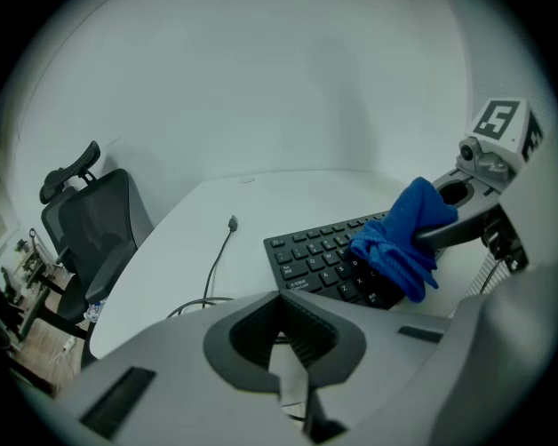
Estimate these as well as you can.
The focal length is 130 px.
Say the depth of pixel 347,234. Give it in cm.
16
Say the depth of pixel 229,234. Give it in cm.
22
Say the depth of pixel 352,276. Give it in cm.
12
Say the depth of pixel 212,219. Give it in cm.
26
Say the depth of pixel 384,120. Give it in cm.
42
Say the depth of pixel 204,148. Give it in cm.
44
